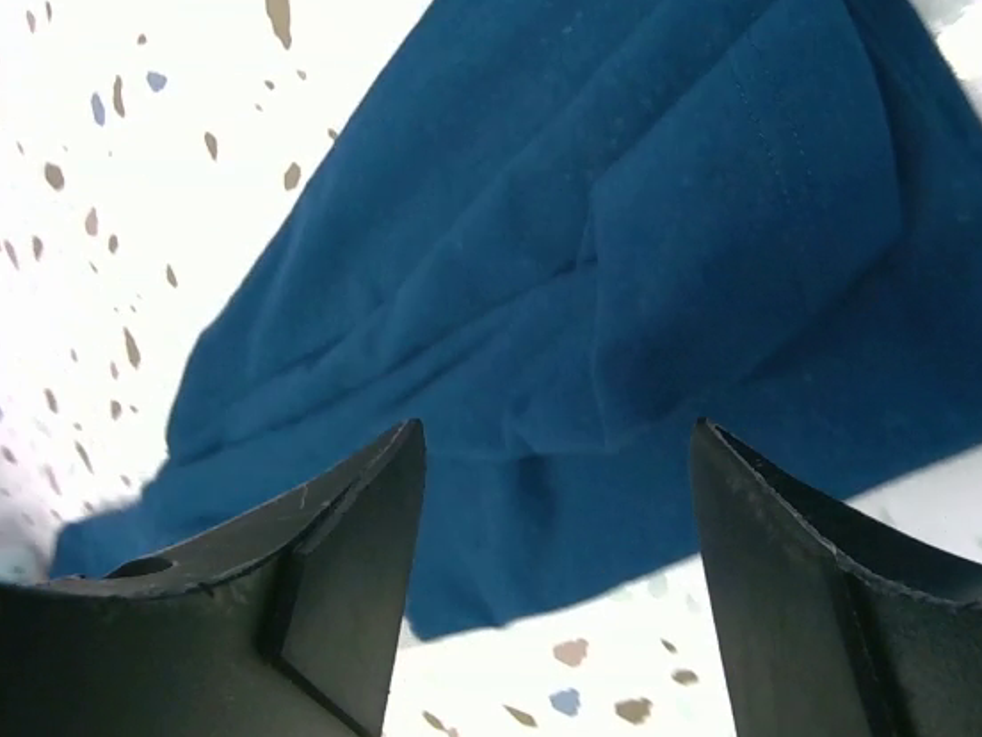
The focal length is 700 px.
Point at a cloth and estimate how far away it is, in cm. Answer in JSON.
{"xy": [668, 175], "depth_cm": 15.7}
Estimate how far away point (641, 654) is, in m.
0.250
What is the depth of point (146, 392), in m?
0.394
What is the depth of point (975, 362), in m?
0.161
